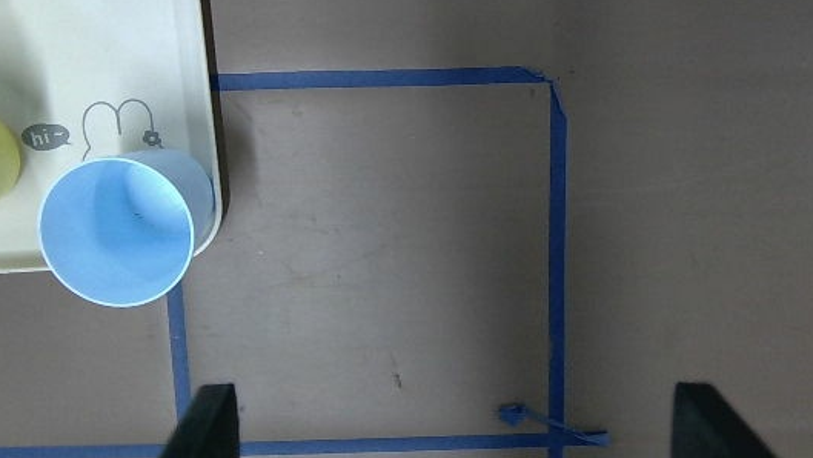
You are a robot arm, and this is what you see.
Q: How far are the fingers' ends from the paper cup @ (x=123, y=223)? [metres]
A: 0.316 m
